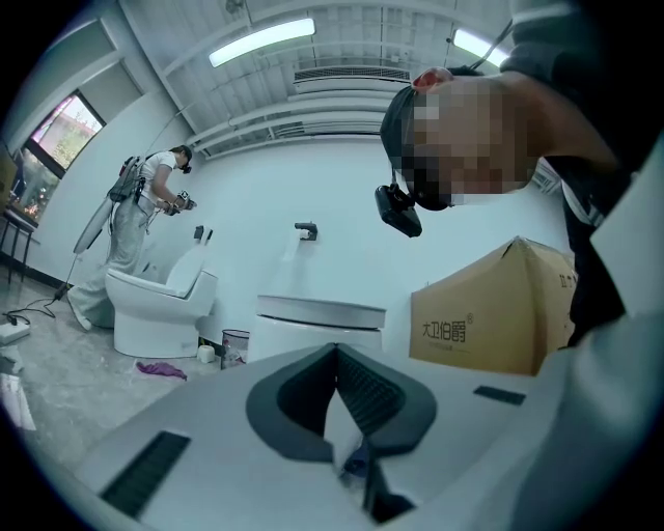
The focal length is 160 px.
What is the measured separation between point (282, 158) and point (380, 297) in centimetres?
187.2

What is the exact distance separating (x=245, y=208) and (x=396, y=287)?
5.091ft

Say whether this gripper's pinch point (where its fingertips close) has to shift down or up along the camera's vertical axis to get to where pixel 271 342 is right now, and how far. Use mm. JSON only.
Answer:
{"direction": "down", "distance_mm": 75}

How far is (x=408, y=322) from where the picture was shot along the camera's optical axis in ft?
3.17

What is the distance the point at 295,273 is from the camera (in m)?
1.14

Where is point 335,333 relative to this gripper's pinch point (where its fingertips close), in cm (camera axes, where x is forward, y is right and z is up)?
(13.3, -0.5, -5.4)

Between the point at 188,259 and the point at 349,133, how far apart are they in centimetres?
218.3

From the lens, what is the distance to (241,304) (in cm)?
109.2

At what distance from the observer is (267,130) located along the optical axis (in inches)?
69.73

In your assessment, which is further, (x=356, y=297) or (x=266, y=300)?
(x=356, y=297)

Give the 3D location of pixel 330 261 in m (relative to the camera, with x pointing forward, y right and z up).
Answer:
(1.140, -0.026, 0.038)

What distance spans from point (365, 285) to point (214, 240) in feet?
4.83

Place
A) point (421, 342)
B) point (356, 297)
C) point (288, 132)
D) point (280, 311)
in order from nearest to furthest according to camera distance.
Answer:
point (280, 311)
point (421, 342)
point (356, 297)
point (288, 132)

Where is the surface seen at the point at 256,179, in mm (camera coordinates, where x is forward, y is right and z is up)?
(1528, -868, 983)

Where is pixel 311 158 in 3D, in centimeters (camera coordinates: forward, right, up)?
(156.0, -25.2, 123.8)

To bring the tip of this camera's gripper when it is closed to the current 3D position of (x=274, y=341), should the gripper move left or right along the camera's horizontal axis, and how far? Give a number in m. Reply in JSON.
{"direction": "left", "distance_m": 0.107}

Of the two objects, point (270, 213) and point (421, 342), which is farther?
point (270, 213)

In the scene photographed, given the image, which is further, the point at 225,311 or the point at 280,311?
the point at 225,311

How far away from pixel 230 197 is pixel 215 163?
44.40 inches

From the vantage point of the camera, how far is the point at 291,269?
1.15 m

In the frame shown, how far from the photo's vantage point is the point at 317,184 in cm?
140.8

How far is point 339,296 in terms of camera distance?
1057 mm

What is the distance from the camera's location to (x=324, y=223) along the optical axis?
1.25m

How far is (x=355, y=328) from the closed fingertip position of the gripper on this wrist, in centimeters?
16.3

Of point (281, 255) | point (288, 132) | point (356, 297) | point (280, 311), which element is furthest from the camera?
point (288, 132)

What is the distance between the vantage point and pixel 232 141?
1891 millimetres

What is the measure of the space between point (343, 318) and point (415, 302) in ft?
2.80
